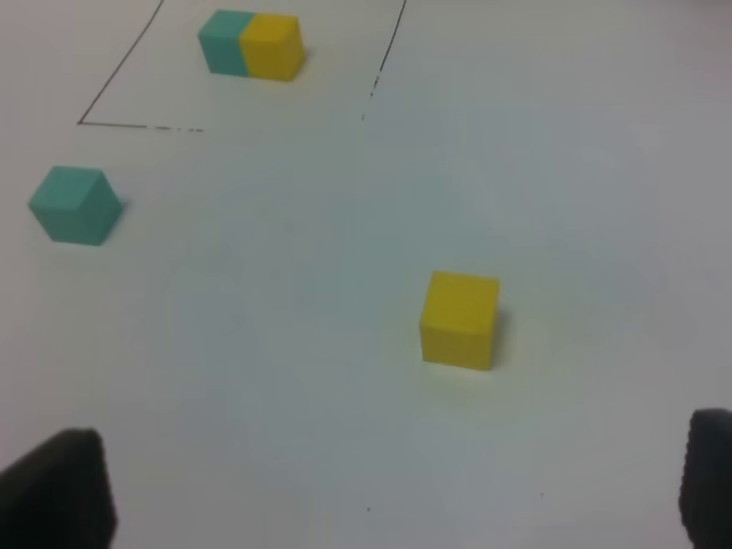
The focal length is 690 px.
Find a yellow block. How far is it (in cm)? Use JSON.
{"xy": [270, 42], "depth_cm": 56.7}
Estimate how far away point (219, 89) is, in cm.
60.4
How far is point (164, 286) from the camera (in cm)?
47.0
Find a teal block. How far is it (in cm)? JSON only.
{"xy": [220, 33], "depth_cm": 58.1}
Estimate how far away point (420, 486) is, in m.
0.366
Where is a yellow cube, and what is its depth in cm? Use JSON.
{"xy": [461, 305], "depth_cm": 39.1}
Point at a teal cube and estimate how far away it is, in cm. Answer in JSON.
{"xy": [74, 203], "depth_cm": 47.4}
